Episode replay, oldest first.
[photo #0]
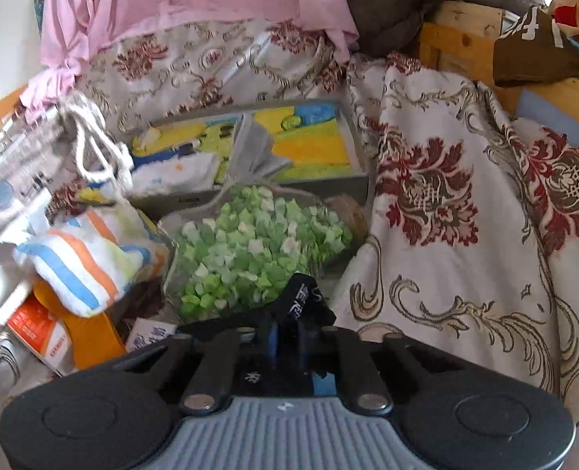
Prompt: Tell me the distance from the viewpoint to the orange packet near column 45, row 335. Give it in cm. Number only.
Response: 16.7

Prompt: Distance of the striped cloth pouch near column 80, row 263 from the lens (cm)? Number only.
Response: 16.7

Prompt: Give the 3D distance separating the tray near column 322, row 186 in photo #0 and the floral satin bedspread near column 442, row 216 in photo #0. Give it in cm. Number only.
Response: 12.5

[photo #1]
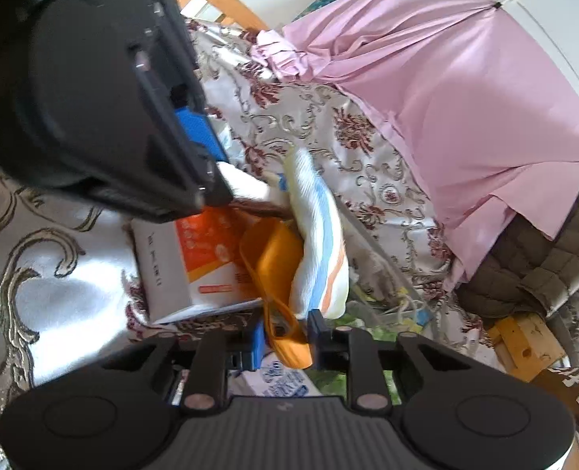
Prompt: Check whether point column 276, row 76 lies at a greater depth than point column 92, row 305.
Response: yes

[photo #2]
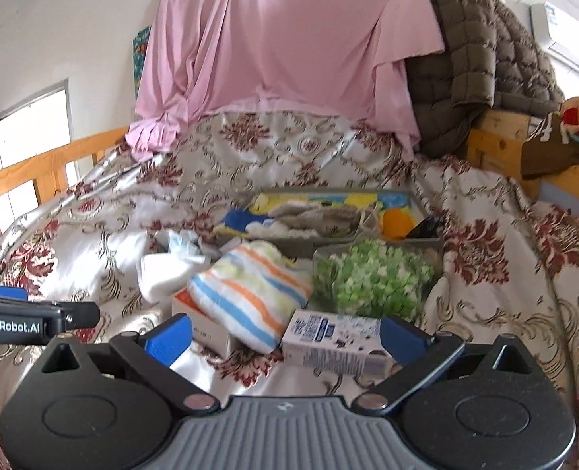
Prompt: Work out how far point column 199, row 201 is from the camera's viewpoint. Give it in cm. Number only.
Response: 65.6

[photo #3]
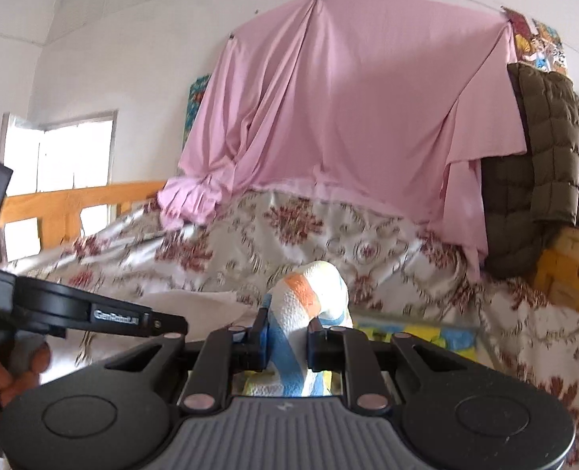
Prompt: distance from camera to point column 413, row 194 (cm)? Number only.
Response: 95.3

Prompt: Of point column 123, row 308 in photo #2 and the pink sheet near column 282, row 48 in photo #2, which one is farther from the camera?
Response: pink sheet near column 282, row 48 in photo #2

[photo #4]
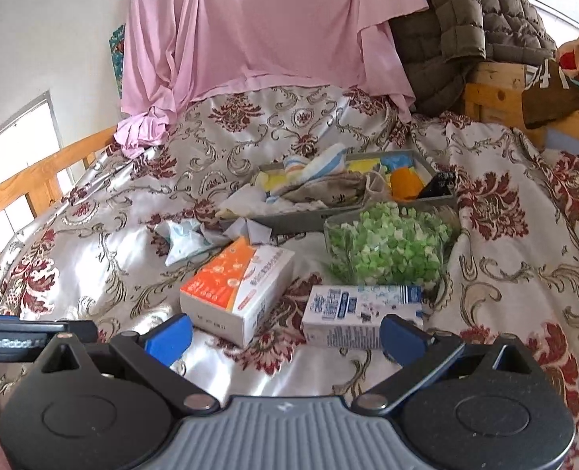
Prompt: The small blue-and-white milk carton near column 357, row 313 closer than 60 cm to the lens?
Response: yes

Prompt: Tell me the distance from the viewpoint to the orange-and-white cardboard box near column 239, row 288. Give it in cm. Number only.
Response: 28.5

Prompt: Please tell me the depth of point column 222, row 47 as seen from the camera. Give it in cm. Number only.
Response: 95.3

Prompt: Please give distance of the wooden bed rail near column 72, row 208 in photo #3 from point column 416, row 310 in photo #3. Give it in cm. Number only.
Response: 76.3

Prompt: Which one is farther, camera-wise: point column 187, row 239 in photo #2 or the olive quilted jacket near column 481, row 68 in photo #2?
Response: olive quilted jacket near column 481, row 68 in photo #2

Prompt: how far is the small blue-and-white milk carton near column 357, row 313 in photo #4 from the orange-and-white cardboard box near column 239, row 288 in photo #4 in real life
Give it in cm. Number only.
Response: 11.6

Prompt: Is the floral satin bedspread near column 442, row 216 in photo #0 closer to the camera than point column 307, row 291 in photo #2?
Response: yes

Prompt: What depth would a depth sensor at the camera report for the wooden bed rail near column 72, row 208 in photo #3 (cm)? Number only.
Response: 51.9

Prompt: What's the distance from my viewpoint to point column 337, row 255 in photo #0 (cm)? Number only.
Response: 22.4

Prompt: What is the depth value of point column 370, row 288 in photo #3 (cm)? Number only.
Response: 56.5

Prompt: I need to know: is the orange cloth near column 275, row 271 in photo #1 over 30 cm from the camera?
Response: no

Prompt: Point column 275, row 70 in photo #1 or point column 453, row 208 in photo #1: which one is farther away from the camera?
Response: point column 453, row 208 in photo #1

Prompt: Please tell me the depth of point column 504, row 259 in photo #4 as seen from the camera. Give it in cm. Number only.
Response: 29.1

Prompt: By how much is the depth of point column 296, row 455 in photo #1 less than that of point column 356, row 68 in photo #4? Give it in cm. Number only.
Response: 90.4

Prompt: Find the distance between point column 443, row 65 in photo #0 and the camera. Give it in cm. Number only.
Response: 49.3

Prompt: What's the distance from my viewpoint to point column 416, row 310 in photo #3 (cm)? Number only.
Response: 54.0

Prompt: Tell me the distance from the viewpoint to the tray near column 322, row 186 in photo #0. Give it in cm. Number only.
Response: 26.3

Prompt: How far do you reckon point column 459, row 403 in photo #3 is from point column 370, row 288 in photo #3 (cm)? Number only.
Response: 53.6

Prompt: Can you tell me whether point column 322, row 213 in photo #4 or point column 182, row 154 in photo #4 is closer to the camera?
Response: point column 322, row 213 in photo #4

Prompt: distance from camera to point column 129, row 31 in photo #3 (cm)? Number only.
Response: 121.9

